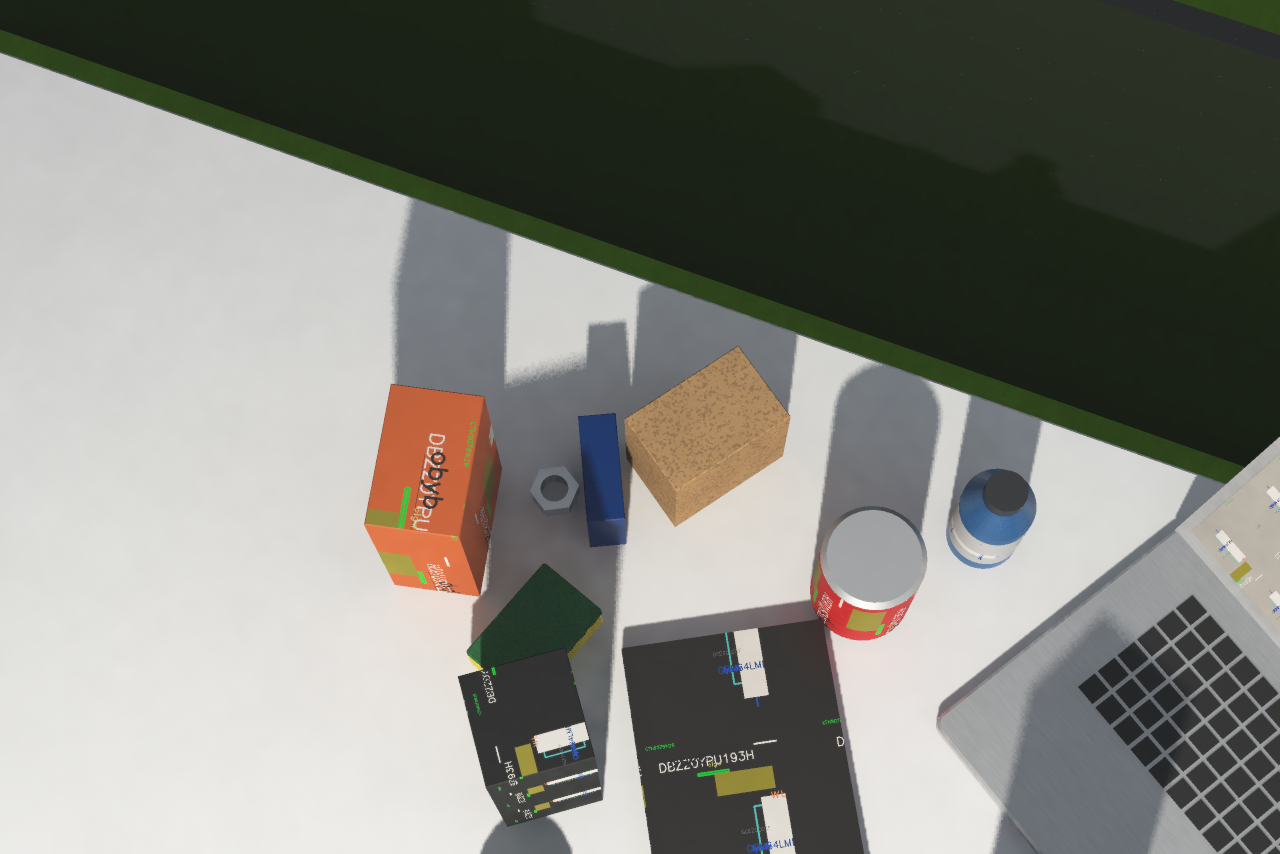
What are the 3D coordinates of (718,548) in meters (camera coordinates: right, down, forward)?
(0.058, 0.091, 1.551)

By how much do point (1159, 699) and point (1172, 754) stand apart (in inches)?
1.58

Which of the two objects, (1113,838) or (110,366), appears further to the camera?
(110,366)

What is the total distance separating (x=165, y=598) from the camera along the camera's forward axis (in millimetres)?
1542

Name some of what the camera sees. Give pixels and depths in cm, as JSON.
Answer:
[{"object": "nut", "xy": [552, 477], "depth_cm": 155.7}]

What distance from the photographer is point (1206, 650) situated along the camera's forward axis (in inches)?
59.54

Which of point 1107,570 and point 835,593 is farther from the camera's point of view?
point 1107,570

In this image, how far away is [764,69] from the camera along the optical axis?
184.8 cm

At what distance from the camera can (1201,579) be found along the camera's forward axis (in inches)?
60.18

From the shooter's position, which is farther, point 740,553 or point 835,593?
point 740,553

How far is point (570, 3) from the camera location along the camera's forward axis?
73.56 inches

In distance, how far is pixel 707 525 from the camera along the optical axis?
1556 millimetres

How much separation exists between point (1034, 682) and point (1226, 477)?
86.5cm

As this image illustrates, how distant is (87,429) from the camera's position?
5.194 ft

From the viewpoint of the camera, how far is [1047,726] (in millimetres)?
1496

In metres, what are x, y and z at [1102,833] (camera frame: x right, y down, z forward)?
(0.327, 0.288, 1.473)

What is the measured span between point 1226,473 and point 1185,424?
91 mm

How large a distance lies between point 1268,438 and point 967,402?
0.733 metres
